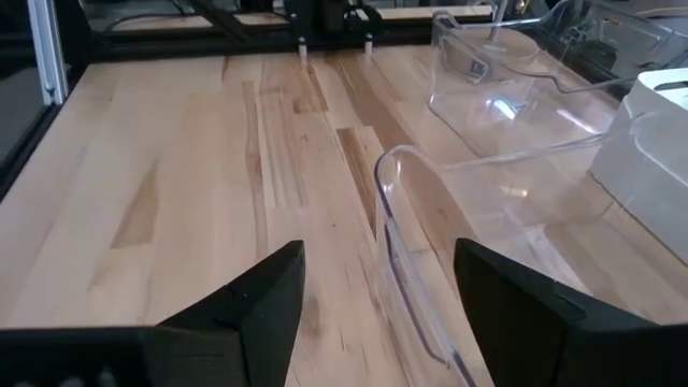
pixel (110, 247) distance to camera: 278 millimeters
camera-to-pixel (536, 269) distance: 282 millimeters
farther target (pixel (218, 127), pixel (467, 189)): pixel (218, 127)
pixel (226, 316)/pixel (598, 232) farther from lens: pixel (598, 232)
camera range to pixel (367, 190): 338 millimeters
